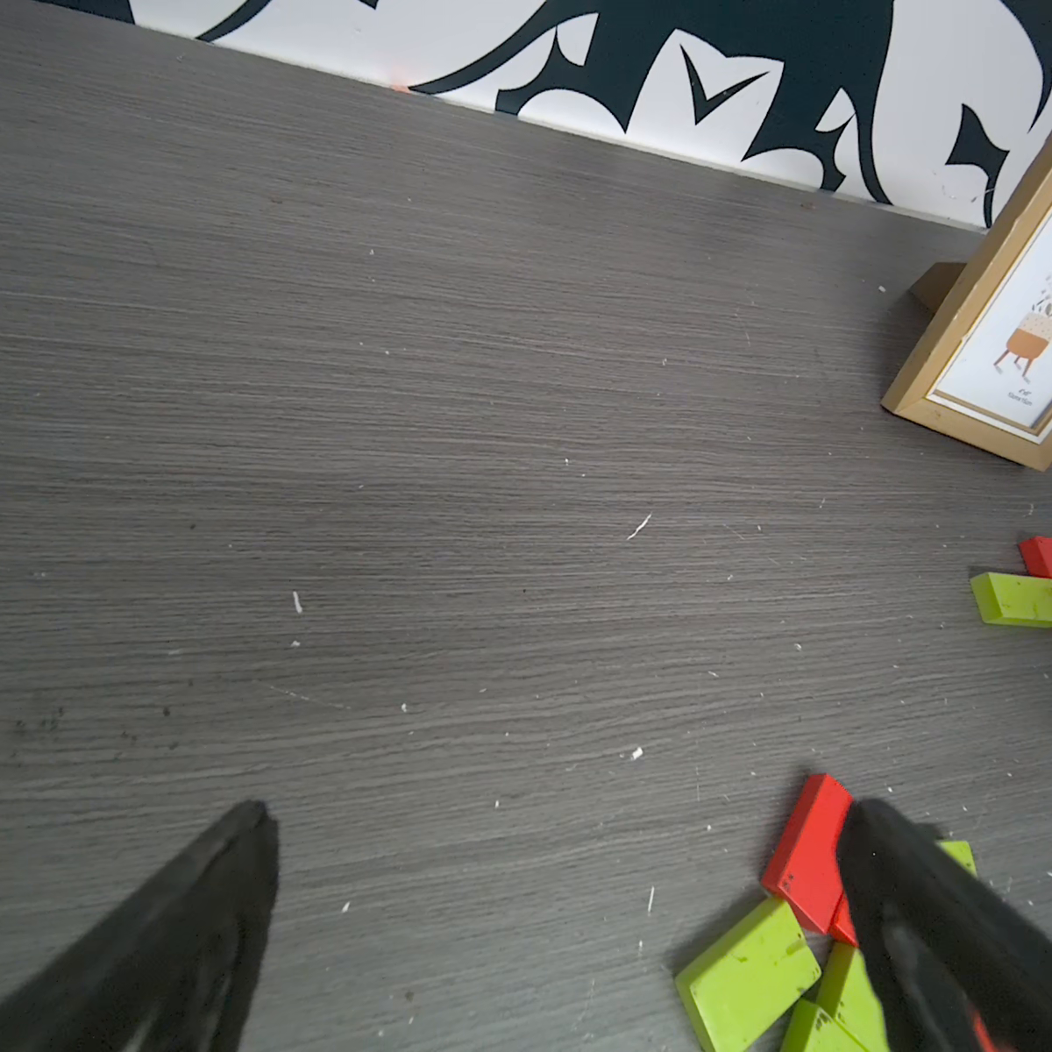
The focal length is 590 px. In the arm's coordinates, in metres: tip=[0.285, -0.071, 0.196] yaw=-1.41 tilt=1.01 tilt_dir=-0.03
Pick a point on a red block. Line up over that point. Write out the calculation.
Red block: at (799, 878)
Spot straight below the gripper: (425, 851)
Offset right in the picture ≈ 0.171 m
Offset up in the picture ≈ -0.009 m
Picture right, in the arm's axes = (cos(yaw), sin(yaw)) = (cos(-1.41), sin(-1.41)) = (0.160, -0.987)
Picture up, in the arm's axes = (-sin(yaw), cos(yaw)) = (0.987, 0.160)
Move = offset right * picture right + offset up * picture up = 0.171 * (0.160, -0.987) + (-0.009) * (0.987, 0.160) = (0.018, -0.170) m
Target = tip + move = (0.285, -0.071) + (0.018, -0.170) = (0.303, -0.241) m
Distance to move = sqrt(0.018^2 + (-0.170)^2) = 0.171 m
Lined up to begin with (within 0.02 m)? 0.171 >= 0.02, so no
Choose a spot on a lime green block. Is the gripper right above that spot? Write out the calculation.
Lime green block: at (752, 973)
Spot straight below the gripper: (425, 851)
Offset right in the picture ≈ 0.140 m
Offset up in the picture ≈ -0.042 m
Picture right, in the arm's axes = (cos(yaw), sin(yaw)) = (cos(-1.41), sin(-1.41)) = (0.160, -0.987)
Picture up, in the arm's axes = (-sin(yaw), cos(yaw)) = (0.987, 0.160)
Move = offset right * picture right + offset up * picture up = 0.140 * (0.160, -0.987) + (-0.042) * (0.987, 0.160) = (-0.019, -0.145) m
Target = tip + move = (0.285, -0.071) + (-0.019, -0.145) = (0.266, -0.216) m
Distance to move = sqrt((-0.019)^2 + (-0.145)^2) = 0.146 m
Lined up (within 0.02 m)? 0.146 >= 0.02, so no
